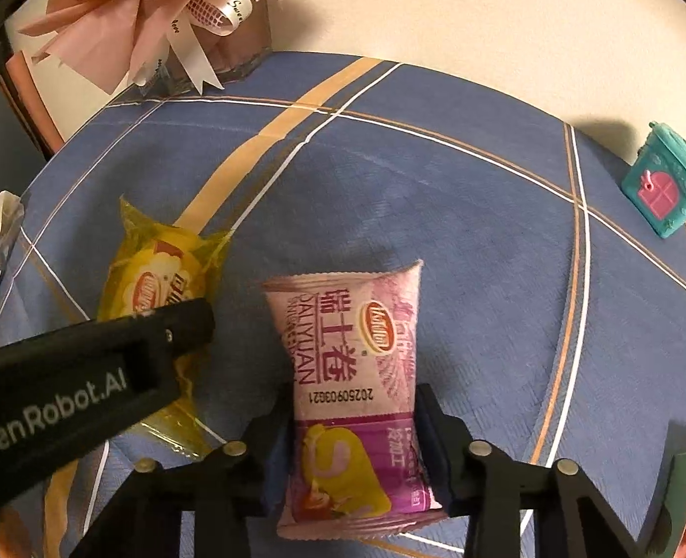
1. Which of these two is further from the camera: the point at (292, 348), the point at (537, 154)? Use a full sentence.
In this photo, of the point at (292, 348) and the point at (537, 154), the more distant one is the point at (537, 154).
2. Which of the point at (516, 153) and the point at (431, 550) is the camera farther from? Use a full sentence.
Seen from the camera, of the point at (516, 153) and the point at (431, 550) the further one is the point at (516, 153).
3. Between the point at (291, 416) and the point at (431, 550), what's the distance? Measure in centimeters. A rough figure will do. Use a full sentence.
The 3D distance between the point at (291, 416) and the point at (431, 550) comes to 9 cm.
